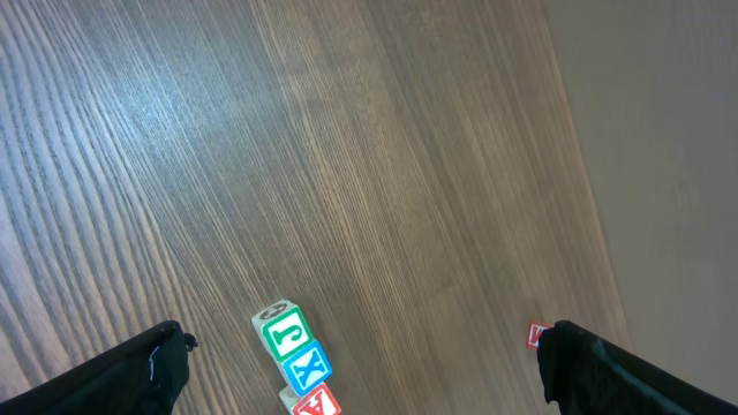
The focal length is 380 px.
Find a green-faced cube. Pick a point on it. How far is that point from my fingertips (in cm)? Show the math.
Where the fingertips would meet: at (365, 341), depth ≈ 9.5 cm
Green-faced cube: at (280, 324), depth ≈ 25.7 cm
Forward = object depth − fingertip depth = 25.7 − 9.5 = 16.2 cm
Right of the fingertips ≈ -6.0 cm
Down from the fingertips ≈ 4.6 cm
Straight-line distance = √(forward² + right² + down²) = √(16.2² + (-6.0)² + 4.6²) = 17.9 cm
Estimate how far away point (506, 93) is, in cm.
43.3
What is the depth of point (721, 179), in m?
0.395
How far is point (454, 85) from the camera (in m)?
0.392
